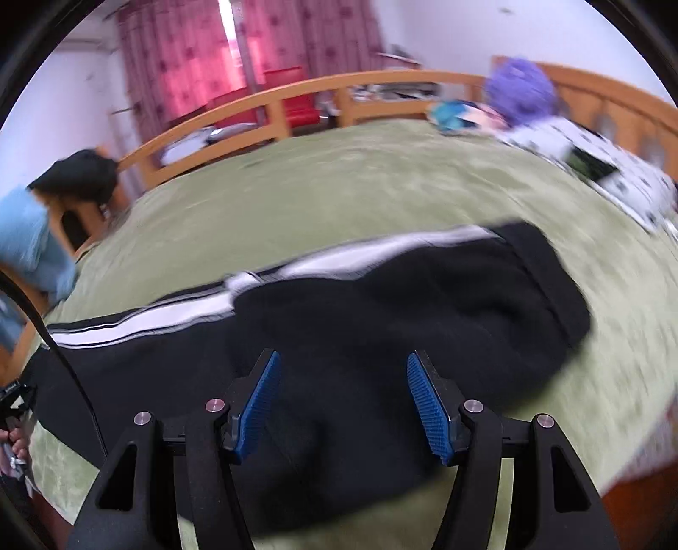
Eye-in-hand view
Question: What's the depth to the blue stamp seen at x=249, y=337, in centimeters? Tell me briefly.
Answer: I can't find the blue stamp in this picture.

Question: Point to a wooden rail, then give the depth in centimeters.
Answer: x=298, y=86, 79.0 cm

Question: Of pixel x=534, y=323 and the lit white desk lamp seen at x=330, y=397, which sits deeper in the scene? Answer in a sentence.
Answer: I'd need a view that shows the lit white desk lamp, and this one doesn't.

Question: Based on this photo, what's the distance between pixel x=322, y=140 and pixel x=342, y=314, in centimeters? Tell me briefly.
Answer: About 85.1 cm.

